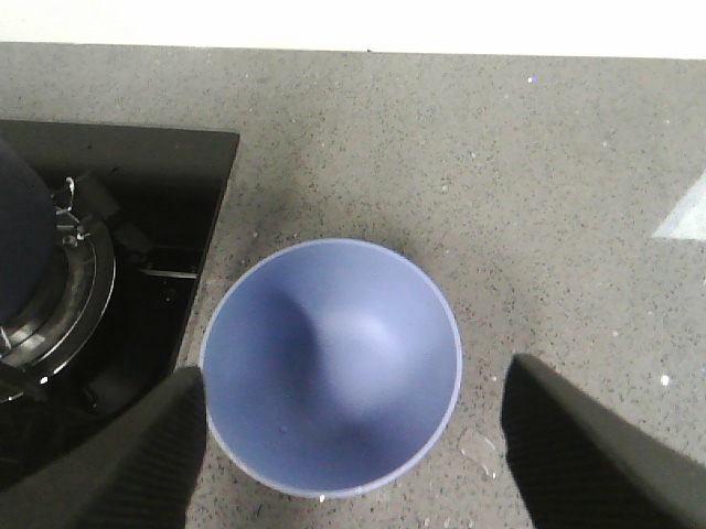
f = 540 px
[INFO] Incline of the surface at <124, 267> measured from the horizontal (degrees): 2°
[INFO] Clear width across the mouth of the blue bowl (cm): 13.8 cm
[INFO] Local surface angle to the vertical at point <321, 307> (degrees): 32°
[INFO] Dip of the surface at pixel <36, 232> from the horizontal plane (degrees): 88°
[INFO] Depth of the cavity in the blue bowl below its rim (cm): 6.4 cm
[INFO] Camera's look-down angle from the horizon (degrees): 64°
